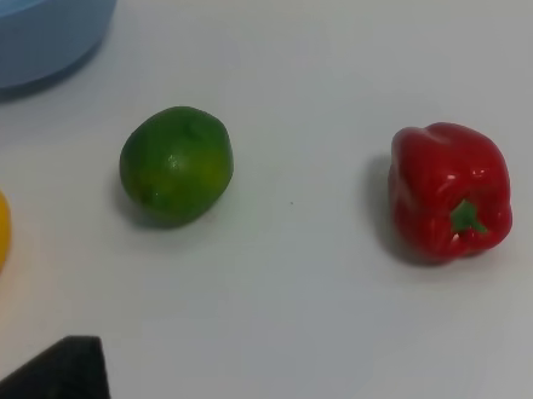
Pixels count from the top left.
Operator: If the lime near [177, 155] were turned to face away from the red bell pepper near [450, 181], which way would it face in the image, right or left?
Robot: left
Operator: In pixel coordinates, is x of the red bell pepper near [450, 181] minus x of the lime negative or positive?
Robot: positive
